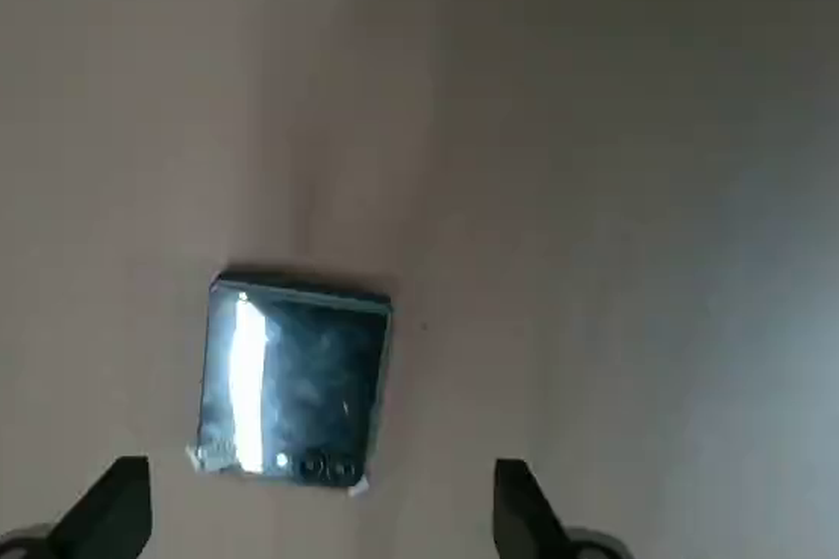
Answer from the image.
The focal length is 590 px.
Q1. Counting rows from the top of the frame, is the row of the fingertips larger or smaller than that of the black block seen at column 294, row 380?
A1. larger

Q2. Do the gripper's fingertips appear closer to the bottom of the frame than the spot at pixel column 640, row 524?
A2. no

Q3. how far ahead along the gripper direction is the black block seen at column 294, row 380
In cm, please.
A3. 9

